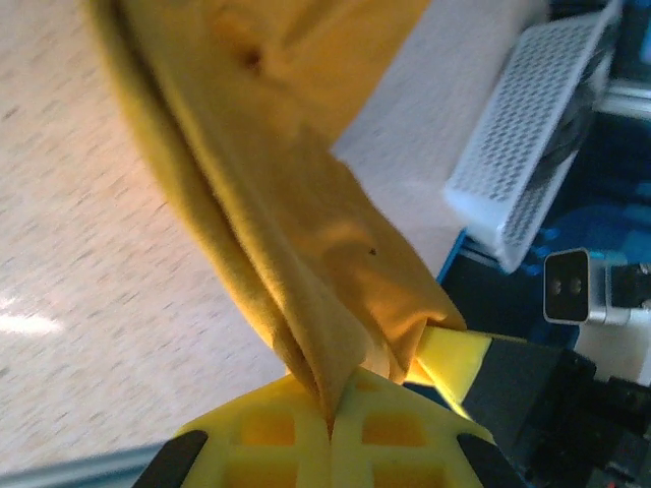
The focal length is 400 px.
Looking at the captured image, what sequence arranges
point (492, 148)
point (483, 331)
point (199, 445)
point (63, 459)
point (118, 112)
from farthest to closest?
point (483, 331) → point (492, 148) → point (63, 459) → point (118, 112) → point (199, 445)

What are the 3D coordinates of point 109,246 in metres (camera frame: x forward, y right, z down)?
(0.221, -0.121, 0.002)

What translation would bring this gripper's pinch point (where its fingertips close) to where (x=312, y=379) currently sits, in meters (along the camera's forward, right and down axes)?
(-0.012, -0.004, -0.006)

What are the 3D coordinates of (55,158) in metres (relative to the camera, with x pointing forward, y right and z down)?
(0.184, -0.127, -0.040)

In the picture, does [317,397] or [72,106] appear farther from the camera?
[72,106]

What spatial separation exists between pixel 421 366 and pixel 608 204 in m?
0.65

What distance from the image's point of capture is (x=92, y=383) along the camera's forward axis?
0.809ft

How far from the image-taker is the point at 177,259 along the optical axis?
0.26m

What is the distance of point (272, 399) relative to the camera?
0.07 meters

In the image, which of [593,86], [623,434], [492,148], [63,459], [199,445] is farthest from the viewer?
[593,86]

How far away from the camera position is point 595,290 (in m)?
0.21

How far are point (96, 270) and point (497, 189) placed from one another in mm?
451

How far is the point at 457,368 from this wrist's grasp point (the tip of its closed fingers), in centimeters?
12.0

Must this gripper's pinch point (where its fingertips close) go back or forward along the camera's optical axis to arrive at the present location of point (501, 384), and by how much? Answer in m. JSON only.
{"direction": "forward", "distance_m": 0.094}

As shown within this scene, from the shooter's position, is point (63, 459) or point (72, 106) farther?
point (63, 459)

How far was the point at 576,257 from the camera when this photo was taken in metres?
0.22

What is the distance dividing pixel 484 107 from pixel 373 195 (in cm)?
26.8

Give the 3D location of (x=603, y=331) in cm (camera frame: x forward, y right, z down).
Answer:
(21.0, 14.9, 4.7)

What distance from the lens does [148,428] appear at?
0.982ft

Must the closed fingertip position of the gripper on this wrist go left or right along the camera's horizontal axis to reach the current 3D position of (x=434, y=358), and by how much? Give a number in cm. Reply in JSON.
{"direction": "right", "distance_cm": 5.4}

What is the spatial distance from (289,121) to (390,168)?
7.72 inches

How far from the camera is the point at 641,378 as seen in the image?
7.50 inches

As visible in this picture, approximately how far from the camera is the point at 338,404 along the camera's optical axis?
0.237ft

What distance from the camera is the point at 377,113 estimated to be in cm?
37.1

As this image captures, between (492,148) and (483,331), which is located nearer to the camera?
(492,148)

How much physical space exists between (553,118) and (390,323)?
40.9 cm

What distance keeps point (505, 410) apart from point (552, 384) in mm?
27
